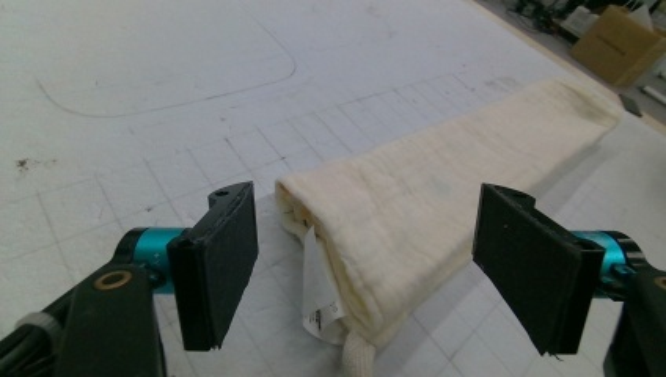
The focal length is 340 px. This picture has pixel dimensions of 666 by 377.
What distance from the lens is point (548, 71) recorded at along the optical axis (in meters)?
0.378

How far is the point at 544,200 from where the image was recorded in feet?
0.732

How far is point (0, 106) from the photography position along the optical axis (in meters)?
0.153

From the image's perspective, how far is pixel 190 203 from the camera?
149 millimetres

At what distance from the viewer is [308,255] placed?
5.06 inches

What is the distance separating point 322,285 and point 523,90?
25.8 cm

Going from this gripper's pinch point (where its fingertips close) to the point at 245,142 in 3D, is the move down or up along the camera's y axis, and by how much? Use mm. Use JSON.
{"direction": "up", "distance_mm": 32}

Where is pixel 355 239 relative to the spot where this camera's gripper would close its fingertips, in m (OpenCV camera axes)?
(-0.001, 0.012, 0.017)

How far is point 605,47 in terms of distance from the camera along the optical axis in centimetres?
248.9

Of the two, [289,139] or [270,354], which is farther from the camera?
[289,139]

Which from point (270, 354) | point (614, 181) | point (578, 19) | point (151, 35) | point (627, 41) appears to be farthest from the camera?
point (578, 19)

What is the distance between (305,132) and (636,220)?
0.788ft

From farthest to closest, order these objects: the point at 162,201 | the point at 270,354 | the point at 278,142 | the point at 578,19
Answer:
the point at 578,19, the point at 278,142, the point at 162,201, the point at 270,354

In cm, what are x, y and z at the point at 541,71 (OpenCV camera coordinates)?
(22.8, -12.8, 37.1)

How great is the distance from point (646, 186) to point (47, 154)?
0.399m

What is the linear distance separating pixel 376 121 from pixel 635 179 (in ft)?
0.747

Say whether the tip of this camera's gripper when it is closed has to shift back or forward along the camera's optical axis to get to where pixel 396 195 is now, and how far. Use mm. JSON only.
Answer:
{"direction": "forward", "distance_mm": 48}

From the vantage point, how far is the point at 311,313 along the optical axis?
117 mm

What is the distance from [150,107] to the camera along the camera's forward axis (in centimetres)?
17.7

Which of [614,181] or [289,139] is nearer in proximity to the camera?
[289,139]

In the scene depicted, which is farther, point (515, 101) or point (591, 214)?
point (515, 101)

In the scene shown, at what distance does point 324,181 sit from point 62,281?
101mm

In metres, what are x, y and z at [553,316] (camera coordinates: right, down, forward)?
(0.046, 0.027, 0.070)

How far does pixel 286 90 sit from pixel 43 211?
0.141 metres

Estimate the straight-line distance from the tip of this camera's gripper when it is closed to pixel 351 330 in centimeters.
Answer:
4.5

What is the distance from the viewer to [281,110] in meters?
0.206

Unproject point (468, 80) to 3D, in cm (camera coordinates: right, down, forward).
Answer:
(12.1, -9.6, 30.3)
